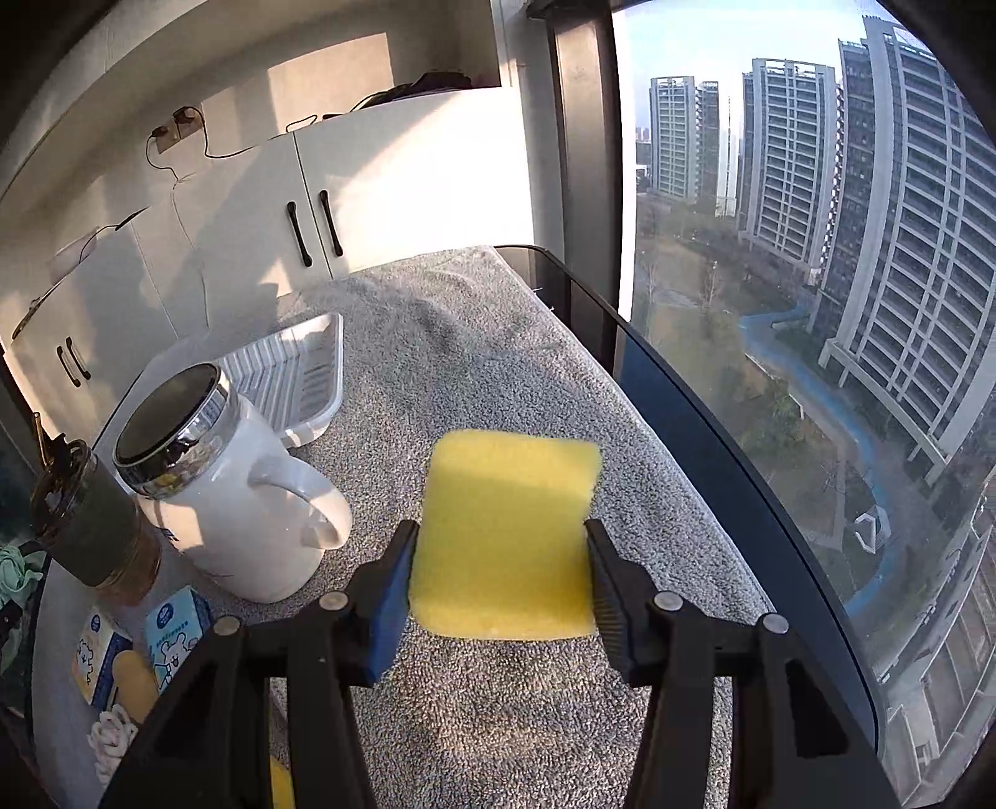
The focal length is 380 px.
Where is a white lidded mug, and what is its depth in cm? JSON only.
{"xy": [231, 498], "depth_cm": 13.7}
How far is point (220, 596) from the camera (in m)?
0.181
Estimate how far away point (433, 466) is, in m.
0.121
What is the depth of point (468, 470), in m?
0.118
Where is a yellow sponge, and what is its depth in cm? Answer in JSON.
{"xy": [508, 535], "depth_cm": 10.6}
